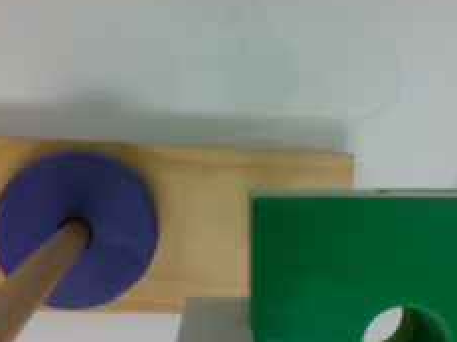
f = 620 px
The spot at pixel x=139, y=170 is 0.02 m above the table.
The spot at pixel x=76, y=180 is 0.04 m above the table.
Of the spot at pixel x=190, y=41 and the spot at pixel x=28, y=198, the spot at pixel x=190, y=41 is lower.
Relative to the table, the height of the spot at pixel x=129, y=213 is 0.04 m.
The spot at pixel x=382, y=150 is 0.00 m above the table.
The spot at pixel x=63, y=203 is 0.04 m above the table.
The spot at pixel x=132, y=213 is 0.04 m above the table.
